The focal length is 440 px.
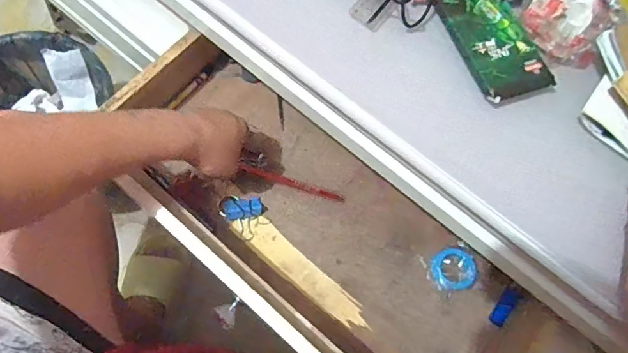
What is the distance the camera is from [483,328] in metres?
0.519

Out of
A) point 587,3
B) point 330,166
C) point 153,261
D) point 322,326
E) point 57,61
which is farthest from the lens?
point 153,261

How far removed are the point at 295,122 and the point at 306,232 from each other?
13.7 cm

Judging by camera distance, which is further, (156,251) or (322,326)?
(156,251)

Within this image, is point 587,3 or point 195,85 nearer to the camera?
point 587,3

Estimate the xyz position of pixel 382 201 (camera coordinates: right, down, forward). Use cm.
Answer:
(8.0, 2.9, 54.3)

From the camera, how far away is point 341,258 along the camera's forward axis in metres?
0.533

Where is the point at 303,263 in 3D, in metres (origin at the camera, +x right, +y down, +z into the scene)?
(-0.015, 0.100, 0.515)

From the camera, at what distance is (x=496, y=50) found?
0.373m

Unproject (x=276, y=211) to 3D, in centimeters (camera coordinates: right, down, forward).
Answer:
(-4.7, 4.1, 52.7)

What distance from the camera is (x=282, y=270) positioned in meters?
0.513

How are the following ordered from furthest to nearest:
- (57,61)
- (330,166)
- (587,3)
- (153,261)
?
1. (153,261)
2. (57,61)
3. (330,166)
4. (587,3)

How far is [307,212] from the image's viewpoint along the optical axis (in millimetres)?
535

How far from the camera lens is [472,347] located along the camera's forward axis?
0.514m

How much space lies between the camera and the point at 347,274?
52.8cm

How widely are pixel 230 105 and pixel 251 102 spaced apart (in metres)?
0.027

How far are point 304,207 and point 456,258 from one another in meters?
0.182

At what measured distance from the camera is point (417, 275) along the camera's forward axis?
531 millimetres

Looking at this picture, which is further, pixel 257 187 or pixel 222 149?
pixel 257 187

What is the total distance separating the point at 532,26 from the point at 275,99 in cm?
30.0

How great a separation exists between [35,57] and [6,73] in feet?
0.157

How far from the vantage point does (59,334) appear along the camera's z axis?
1.255ft

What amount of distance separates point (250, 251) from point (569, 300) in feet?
1.033
